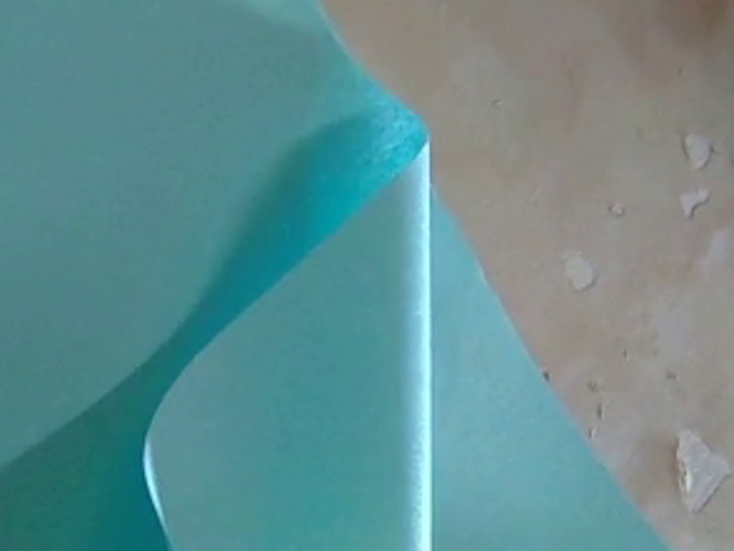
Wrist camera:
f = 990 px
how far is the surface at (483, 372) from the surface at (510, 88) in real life About 4.4 cm.
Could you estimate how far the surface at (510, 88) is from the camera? About 15.2 cm.
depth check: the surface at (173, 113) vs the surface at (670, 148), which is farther The surface at (670, 148).
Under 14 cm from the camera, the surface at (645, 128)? No.
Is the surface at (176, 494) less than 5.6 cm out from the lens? No.
